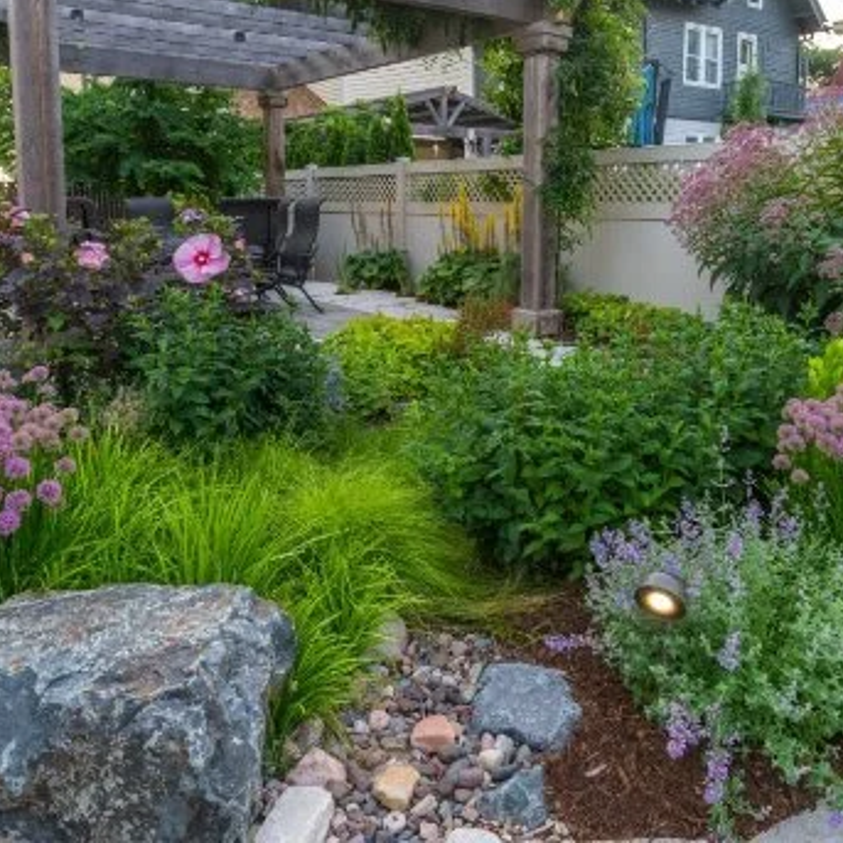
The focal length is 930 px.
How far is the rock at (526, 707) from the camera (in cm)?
192.0
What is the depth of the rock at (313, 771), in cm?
175.6
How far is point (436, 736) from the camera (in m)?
1.88
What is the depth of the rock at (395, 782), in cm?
173.9
